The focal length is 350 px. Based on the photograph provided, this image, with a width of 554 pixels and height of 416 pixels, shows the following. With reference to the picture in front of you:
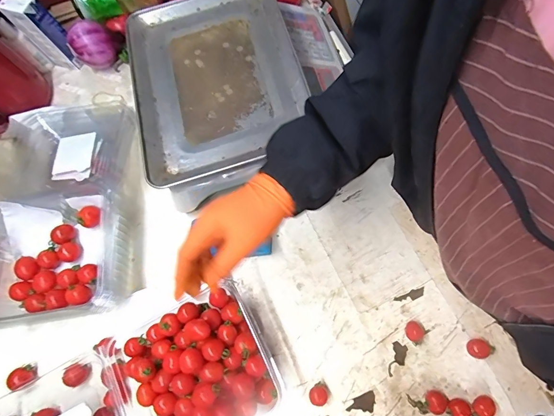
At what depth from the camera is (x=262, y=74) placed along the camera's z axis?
1.673 feet

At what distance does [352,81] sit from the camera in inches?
13.76

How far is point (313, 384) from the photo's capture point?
444 millimetres

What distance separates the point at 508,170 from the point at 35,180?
0.731m

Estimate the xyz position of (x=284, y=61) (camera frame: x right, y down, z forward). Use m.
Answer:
(0.013, -0.208, 0.505)

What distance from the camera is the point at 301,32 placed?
0.586 meters

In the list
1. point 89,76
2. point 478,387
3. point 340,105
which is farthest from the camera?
point 89,76

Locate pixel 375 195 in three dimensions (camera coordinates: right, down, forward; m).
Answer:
(0.150, -0.018, 0.519)

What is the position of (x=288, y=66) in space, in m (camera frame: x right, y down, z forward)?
(0.019, -0.199, 0.499)

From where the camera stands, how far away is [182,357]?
408 mm

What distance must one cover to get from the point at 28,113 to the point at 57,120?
43 millimetres

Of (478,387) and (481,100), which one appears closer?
(481,100)

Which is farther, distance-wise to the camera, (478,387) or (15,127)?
(15,127)

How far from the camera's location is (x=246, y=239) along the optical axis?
1.084 ft

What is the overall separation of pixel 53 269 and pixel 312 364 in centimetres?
39.2

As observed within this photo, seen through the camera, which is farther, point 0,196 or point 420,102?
point 0,196

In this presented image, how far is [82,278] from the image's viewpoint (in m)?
0.510

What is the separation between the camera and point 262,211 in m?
0.329

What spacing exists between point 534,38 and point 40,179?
0.745 m

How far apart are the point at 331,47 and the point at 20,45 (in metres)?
0.564

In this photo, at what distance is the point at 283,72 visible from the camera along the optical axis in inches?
19.65

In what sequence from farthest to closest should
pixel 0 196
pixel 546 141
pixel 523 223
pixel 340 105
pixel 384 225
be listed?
pixel 0 196 → pixel 384 225 → pixel 340 105 → pixel 523 223 → pixel 546 141

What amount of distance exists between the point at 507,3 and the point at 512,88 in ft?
0.139
